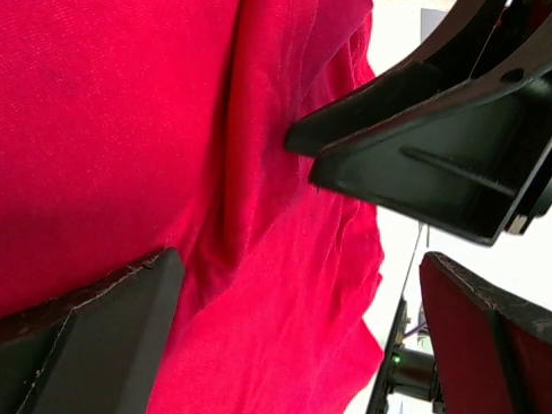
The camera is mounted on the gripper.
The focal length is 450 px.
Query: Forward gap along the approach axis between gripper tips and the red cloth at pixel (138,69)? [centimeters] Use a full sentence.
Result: Along the gripper's pointing direction, the red cloth at pixel (138,69) lies ahead of the fingertips by 3.1 cm.
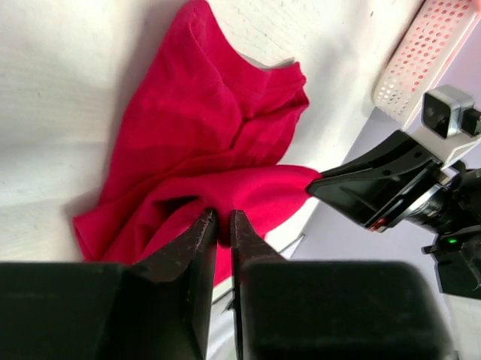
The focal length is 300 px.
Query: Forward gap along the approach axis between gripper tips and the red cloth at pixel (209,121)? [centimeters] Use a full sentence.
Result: Along the gripper's pointing direction, the red cloth at pixel (209,121) lies ahead of the fingertips by 7.6 cm.
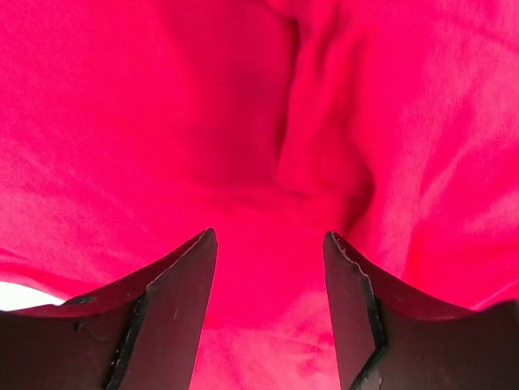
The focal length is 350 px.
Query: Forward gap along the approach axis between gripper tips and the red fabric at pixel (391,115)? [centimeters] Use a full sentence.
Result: Along the gripper's pointing direction, the red fabric at pixel (391,115) lies ahead of the fingertips by 3.8 cm.
